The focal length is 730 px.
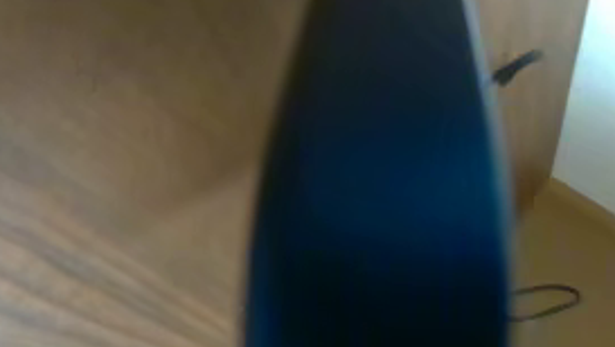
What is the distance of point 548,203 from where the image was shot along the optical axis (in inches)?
40.34

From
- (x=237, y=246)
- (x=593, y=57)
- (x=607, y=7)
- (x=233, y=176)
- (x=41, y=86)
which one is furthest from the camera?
(x=593, y=57)

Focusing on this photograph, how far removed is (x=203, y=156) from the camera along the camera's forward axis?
0.293 metres

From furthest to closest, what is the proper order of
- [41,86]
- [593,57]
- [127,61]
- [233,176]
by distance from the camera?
[593,57]
[233,176]
[127,61]
[41,86]

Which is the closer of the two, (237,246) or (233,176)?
(233,176)

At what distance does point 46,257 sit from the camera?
9.89 inches

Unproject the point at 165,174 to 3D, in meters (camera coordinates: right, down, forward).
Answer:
(-0.051, 0.001, 0.278)

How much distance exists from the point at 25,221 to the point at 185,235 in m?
0.087

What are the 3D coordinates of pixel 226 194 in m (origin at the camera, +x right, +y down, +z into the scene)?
(-0.034, 0.010, 0.320)

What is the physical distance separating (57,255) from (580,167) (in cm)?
80.5

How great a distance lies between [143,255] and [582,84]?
58.9 centimetres

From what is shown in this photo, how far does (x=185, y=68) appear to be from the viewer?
0.256 metres

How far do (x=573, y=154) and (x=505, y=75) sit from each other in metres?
0.417

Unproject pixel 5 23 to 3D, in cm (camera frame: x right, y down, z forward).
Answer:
(-7.4, -3.7, 19.3)

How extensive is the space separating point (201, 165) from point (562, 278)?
799 millimetres

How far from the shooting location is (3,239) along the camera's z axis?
0.760 feet

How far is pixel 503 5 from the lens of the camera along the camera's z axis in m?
0.462

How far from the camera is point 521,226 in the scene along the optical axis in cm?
102.6

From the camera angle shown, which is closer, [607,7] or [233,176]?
[233,176]

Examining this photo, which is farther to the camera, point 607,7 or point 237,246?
point 607,7

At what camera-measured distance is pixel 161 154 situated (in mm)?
270

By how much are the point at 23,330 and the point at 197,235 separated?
0.082 m

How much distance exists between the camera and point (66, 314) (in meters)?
0.277
